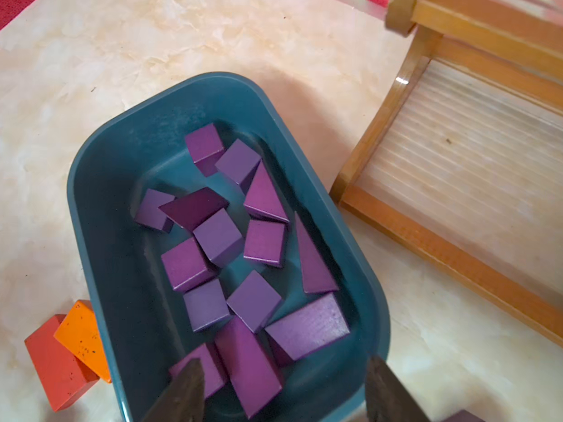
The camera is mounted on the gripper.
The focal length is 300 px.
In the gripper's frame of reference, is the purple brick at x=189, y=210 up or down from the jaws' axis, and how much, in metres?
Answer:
Go 0.030 m down.
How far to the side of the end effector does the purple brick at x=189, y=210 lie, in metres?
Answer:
Something like 0.077 m left.
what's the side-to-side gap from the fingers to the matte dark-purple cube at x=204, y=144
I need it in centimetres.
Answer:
It's 6.9 cm left.
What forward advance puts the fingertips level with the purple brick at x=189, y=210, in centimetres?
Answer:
16.0 cm.
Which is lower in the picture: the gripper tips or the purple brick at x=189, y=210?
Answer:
The gripper tips are lower in the picture.
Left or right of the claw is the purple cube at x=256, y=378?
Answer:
left
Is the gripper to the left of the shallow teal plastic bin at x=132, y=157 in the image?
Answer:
No.
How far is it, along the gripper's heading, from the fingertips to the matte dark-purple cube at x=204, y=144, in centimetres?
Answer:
19.9 cm or so.
